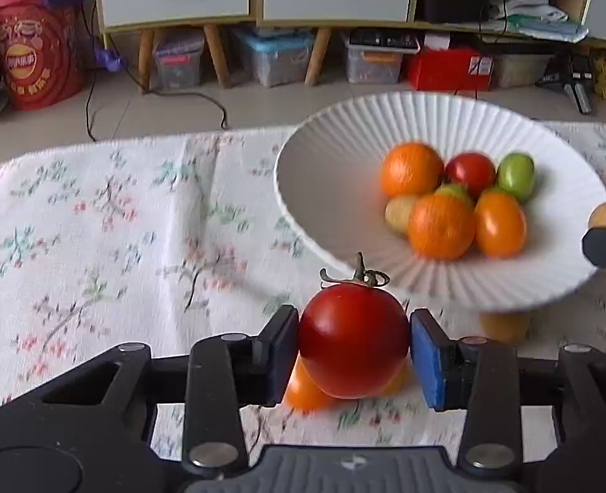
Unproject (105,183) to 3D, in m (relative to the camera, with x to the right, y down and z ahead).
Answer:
(-0.147, -0.044, 0.325)

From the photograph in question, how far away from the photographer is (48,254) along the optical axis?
0.273m

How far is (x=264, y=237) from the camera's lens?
28.9 cm

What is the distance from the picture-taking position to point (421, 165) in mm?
273

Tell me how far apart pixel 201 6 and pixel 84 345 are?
3.137 feet

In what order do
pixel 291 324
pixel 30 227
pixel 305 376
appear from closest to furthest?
pixel 291 324
pixel 305 376
pixel 30 227

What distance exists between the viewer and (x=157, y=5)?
94.3cm

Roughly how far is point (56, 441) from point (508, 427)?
0.071 meters

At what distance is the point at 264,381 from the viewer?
0.105 meters

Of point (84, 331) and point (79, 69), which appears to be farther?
point (79, 69)

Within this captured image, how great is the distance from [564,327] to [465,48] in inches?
42.26

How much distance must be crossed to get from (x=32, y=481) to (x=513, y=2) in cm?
133.7

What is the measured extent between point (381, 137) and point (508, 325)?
0.544ft

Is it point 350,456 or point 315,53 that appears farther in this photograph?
point 315,53

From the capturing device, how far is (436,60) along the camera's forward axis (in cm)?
111.7

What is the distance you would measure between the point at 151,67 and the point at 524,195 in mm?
1075

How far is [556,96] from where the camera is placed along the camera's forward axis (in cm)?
119.8

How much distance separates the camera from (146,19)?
962 millimetres

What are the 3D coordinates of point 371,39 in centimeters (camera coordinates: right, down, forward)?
(16.7, -52.0, 109.3)

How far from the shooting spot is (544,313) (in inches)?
9.40

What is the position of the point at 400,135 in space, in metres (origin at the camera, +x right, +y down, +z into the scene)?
(0.070, -0.080, 0.328)

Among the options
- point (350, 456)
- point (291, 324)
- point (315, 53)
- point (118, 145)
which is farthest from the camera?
point (315, 53)

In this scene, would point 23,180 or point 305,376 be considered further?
point 23,180
